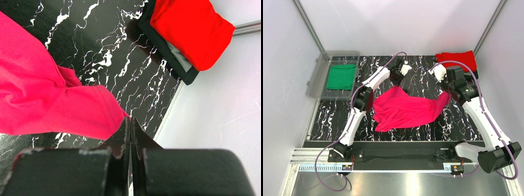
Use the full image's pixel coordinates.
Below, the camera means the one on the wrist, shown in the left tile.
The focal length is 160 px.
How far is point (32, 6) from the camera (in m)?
0.292
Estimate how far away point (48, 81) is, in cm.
26.9
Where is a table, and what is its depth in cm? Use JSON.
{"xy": [102, 53], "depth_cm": 37.8}
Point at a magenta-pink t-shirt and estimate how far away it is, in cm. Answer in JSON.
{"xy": [49, 94], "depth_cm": 26.0}
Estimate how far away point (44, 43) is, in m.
0.310
